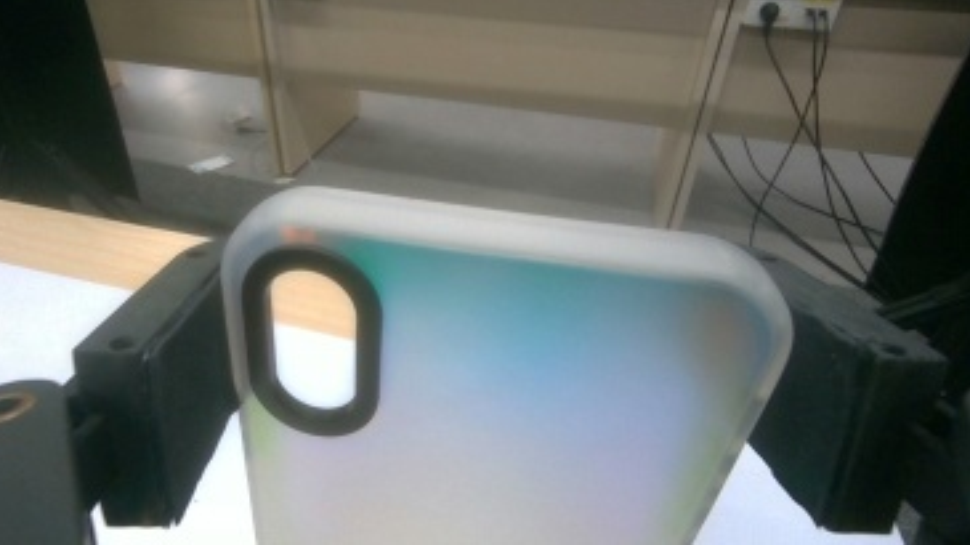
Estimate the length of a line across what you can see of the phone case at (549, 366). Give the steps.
Physical size ~ 7.3 cm
Edge pixels: (235, 366), (782, 366)
Apparent size = 782 - 235 = 547 px
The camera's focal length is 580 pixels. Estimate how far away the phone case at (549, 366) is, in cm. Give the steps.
Depth = focal length * physical size / apparent size = 580 * 7.3 / 547 = 7.7 cm
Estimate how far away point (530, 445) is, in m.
0.083
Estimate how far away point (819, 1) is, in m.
1.189
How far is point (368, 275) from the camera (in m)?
0.073
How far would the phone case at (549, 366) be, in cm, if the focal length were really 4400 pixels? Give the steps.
Depth = focal length * physical size / apparent size = 4400 * 7.3 / 547 = 58.7 cm
